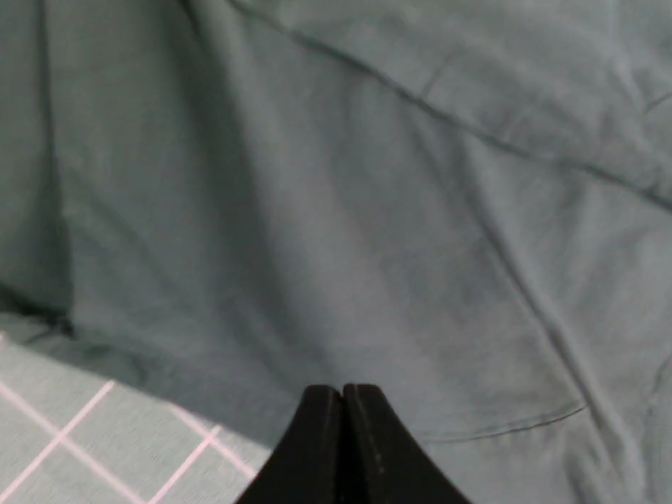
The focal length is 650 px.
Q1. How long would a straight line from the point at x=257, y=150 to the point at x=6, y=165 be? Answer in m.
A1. 0.112 metres

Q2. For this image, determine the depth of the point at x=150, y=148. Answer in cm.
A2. 30.2 centimetres

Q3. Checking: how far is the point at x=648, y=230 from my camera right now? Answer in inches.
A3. 13.6 inches

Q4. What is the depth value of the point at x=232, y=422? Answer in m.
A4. 0.290 metres

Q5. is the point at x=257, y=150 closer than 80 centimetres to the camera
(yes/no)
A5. yes

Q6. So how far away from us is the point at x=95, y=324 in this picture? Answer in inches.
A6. 10.6 inches

